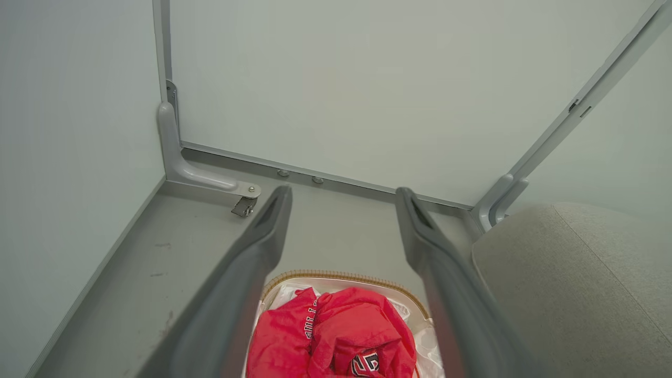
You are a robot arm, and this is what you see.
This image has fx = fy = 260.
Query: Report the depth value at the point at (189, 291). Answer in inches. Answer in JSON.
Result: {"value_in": 18.9}
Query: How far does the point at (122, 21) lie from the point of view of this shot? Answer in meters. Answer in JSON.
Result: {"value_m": 0.315}
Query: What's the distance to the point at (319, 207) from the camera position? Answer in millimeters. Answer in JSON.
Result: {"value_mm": 756}
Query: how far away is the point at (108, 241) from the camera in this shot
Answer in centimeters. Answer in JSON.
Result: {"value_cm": 39.9}
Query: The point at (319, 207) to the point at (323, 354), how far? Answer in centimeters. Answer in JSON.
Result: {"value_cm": 44.5}
